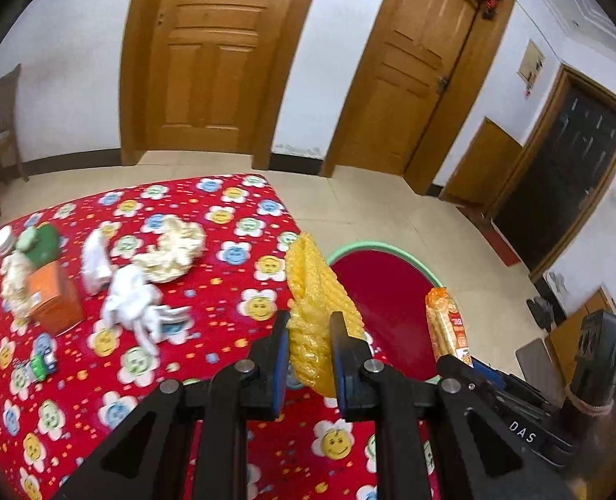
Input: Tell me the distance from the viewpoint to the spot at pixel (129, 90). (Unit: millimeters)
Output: 926mm
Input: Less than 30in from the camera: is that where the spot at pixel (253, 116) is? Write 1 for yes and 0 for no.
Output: 0
